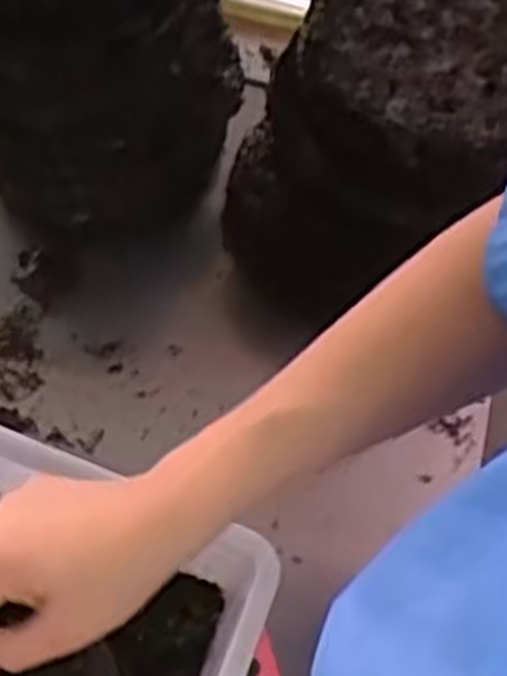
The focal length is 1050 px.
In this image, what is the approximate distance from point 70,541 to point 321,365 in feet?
0.455

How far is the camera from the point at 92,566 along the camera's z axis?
0.471m

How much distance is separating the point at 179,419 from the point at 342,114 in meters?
0.279

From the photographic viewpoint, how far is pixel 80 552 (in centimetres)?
47.2

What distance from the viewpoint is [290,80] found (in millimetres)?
770

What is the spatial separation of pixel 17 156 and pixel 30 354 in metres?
0.177

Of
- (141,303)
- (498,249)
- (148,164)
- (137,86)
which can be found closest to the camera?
(498,249)

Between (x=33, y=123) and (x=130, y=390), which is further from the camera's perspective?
(x=130, y=390)

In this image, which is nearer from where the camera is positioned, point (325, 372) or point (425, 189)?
point (325, 372)

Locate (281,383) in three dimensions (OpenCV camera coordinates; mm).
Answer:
(12, 20, 474)

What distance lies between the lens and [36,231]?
896 mm

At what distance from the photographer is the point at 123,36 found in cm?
70.3

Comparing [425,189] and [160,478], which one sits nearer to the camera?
[160,478]

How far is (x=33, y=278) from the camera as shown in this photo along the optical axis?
0.921 metres

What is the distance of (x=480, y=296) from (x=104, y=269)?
52.5cm

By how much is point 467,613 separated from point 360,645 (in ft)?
0.220

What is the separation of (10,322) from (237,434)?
46.2 cm

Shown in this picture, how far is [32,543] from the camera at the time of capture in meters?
0.472

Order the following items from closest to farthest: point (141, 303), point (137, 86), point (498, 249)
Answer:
point (498, 249) < point (137, 86) < point (141, 303)

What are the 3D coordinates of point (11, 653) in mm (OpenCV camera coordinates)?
(-112, 146, 479)

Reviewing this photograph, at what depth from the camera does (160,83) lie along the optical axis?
0.752 meters

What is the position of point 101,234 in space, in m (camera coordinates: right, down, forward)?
(-0.132, -0.089, 0.905)

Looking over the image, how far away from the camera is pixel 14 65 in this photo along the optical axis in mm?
728
